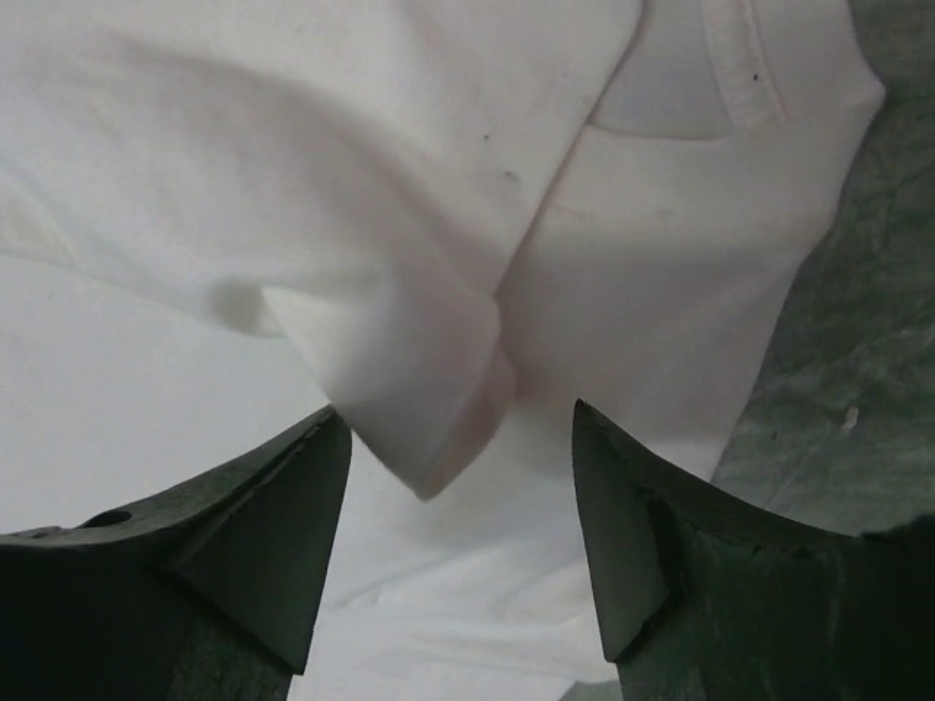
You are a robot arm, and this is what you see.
<question>how far do the fingers have to go forward to get to the cloth at [382, 186]
Measure in centimeters.</question>
<answer>3.5 centimetres from the fingertips.</answer>
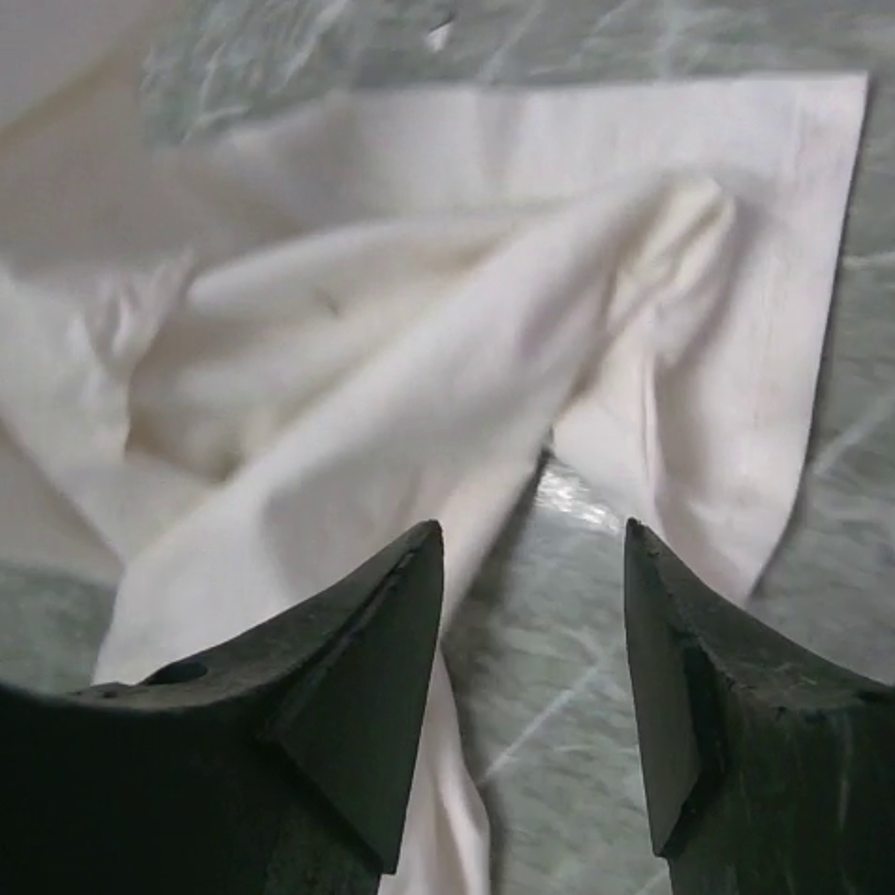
<question>how far do the fingers have to go forward to get to the cloth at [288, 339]
Measure in centimeters.</question>
<answer>14.1 centimetres from the fingertips.</answer>
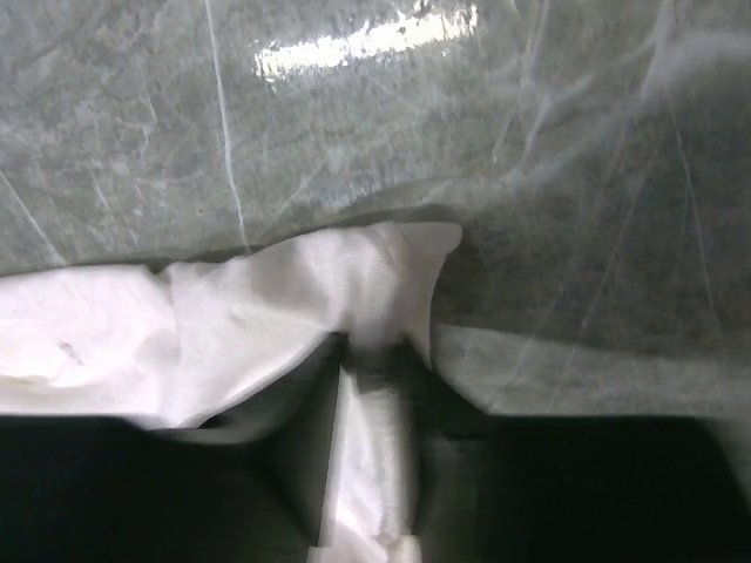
<question>how far do the fingers have to go forward to get to the cloth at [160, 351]
Measure in centimeters.</question>
<answer>3.3 centimetres from the fingertips.</answer>
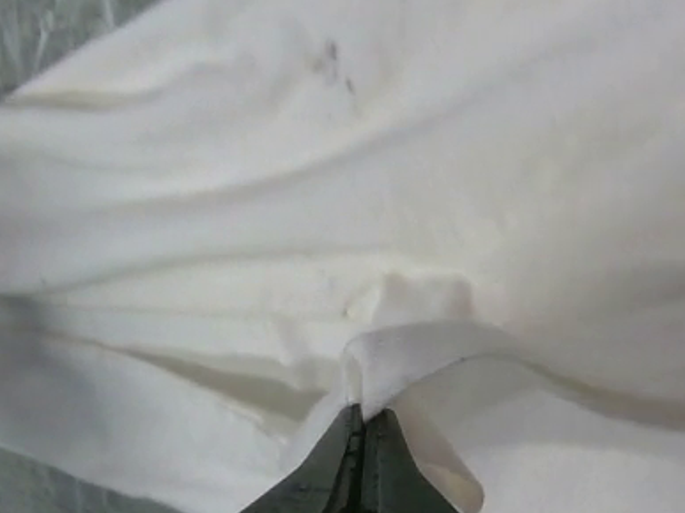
<question>how far do the fingers have to go forward to get to the cloth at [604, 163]
Measure in centimeters.</question>
<answer>7.9 centimetres from the fingertips.</answer>
